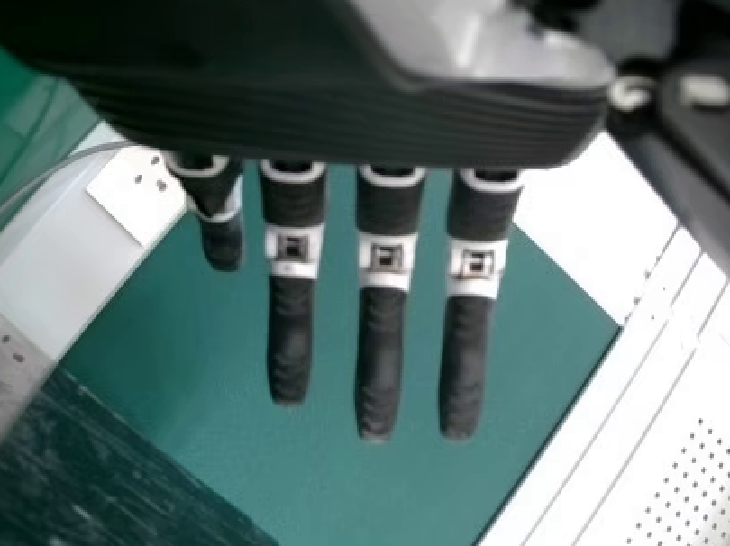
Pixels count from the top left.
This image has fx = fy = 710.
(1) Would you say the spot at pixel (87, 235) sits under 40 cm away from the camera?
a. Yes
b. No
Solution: b
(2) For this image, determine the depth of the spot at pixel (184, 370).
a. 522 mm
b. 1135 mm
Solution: a
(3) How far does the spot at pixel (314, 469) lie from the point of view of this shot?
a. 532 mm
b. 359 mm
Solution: a
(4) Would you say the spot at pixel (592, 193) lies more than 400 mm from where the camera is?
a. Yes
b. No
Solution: a
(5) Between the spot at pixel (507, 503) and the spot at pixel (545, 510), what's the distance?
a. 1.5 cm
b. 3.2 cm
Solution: b
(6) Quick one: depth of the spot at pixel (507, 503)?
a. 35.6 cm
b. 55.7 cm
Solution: b
